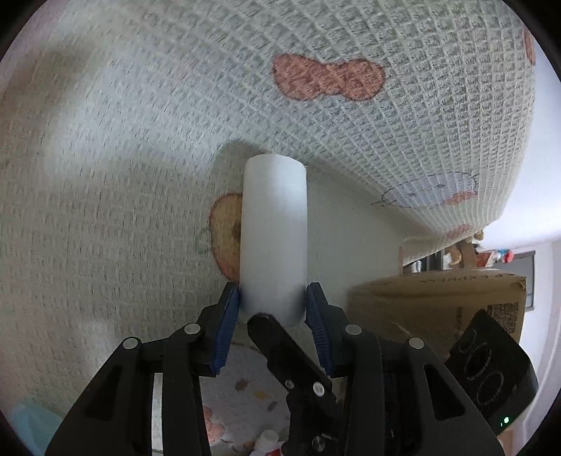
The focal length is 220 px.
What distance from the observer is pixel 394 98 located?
80 millimetres

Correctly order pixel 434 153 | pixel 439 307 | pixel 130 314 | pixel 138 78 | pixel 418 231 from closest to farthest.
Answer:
pixel 138 78 → pixel 130 314 → pixel 434 153 → pixel 439 307 → pixel 418 231

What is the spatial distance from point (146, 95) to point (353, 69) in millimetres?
97

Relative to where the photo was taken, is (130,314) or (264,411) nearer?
(130,314)

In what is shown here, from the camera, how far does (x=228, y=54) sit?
6.3 centimetres

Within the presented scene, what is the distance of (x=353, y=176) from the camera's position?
0.171m

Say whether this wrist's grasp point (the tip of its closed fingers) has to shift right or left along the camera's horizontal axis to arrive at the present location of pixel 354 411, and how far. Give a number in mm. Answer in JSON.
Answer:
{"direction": "right", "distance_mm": 21}

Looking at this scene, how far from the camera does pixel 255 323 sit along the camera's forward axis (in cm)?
10.5

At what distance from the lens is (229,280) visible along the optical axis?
127 millimetres

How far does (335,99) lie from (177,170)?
9.0 centimetres

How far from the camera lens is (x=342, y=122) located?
0.106 metres

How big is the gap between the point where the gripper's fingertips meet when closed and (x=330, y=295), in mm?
84

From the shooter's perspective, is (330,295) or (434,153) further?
(330,295)

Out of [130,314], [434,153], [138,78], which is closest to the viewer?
[138,78]

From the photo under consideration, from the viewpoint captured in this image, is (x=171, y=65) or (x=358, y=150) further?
(x=358, y=150)

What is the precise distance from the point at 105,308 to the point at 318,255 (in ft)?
0.539

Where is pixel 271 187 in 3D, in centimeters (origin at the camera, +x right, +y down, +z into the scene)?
(-0.3, -2.5, 11.7)

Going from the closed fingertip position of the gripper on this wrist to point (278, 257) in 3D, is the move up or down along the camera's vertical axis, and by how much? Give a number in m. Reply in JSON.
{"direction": "up", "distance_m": 0.022}

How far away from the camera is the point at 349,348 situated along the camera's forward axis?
69 mm

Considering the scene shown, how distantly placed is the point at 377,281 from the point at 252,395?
176mm

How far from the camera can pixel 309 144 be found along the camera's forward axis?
0.130m

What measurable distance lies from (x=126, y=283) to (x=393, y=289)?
0.226 metres

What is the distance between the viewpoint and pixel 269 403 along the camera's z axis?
13.4cm

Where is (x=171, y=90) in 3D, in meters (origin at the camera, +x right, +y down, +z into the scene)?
(-0.051, -0.069, 0.078)

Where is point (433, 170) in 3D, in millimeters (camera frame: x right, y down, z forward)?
(129, -52, 138)

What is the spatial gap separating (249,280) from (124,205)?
3.06 inches

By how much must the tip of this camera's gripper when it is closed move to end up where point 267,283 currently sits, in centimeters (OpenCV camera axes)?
(-0.5, -0.8, -1.8)
